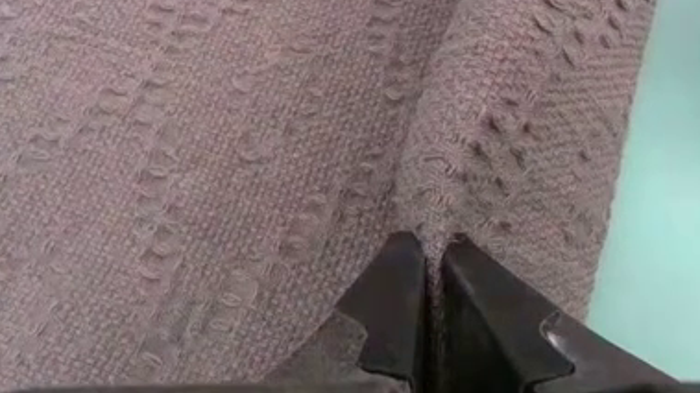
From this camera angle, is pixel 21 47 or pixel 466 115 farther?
pixel 21 47

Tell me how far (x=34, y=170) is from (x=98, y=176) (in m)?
0.02

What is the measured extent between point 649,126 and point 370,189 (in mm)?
87

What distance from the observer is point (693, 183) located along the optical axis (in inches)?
6.48

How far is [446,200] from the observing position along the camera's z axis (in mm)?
108

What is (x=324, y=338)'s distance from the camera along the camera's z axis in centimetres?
6.9

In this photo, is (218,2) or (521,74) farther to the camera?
(218,2)

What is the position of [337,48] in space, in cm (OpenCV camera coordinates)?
(-0.3, -4.2, 16.7)

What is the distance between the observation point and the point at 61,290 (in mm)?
143

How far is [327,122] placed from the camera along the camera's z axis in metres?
0.16

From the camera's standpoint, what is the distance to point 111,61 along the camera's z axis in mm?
164

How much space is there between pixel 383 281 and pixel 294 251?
0.07m

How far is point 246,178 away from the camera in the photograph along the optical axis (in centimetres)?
15.3

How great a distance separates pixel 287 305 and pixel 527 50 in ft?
0.26

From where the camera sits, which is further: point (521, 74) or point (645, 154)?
point (645, 154)

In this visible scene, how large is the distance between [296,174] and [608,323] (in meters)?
0.09

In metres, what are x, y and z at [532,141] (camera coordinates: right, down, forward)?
(0.037, -0.011, 0.118)

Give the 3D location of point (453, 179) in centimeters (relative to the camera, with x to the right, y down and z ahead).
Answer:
(1.9, -0.3, 10.9)

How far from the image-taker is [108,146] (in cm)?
15.6

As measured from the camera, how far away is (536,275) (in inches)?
4.65

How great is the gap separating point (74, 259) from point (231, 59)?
2.55 inches
